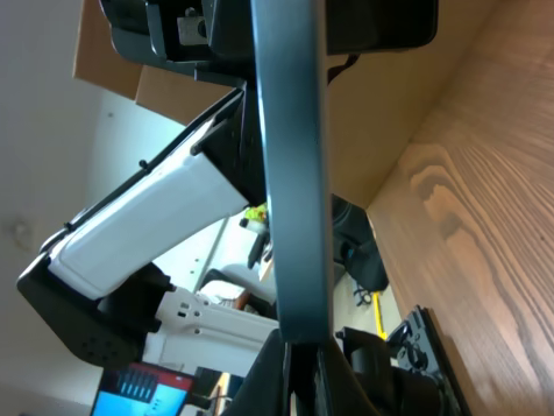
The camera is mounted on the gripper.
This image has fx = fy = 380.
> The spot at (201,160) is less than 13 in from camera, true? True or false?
true
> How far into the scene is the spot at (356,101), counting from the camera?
about 81.8 cm
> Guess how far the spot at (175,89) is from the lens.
about 89.2 cm
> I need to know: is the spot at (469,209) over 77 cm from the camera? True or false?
false
